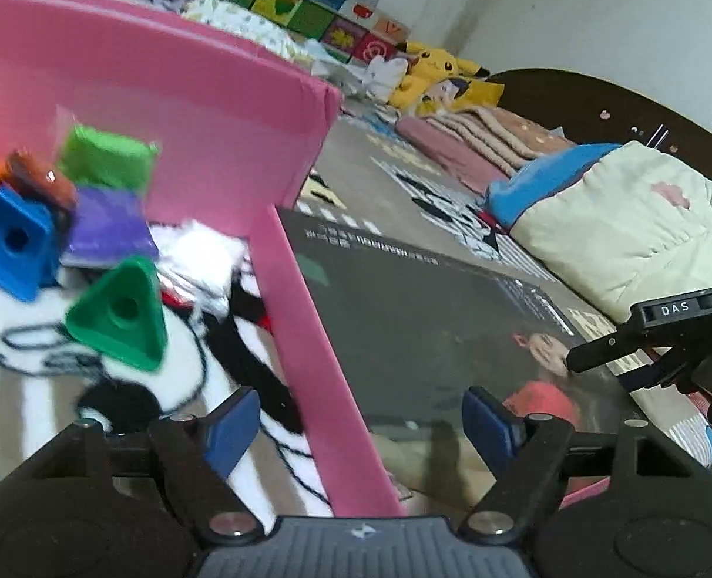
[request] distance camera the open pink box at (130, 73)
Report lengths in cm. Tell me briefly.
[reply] It's about 17.7 cm away.
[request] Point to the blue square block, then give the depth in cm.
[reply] (14, 244), 14.2 cm
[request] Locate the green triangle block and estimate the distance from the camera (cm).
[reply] (120, 317), 15.1 cm
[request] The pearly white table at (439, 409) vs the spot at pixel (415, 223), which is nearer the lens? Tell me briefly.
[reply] The camera can't see the pearly white table from here.
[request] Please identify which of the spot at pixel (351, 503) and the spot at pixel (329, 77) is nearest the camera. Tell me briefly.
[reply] That's the spot at pixel (351, 503).
